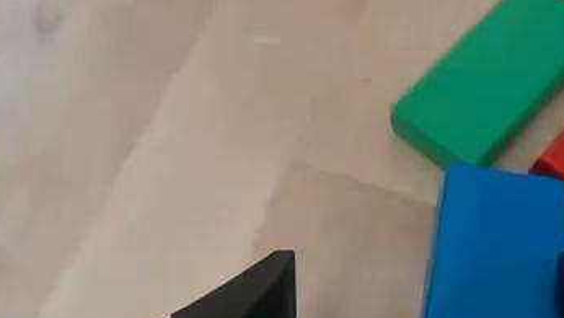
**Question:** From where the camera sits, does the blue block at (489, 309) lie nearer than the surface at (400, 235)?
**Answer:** yes

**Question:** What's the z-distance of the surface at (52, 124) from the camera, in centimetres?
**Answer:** 18

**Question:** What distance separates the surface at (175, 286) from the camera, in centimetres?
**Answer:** 15

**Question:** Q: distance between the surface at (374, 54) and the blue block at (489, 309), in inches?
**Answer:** 4

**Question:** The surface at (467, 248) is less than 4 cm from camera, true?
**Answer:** no

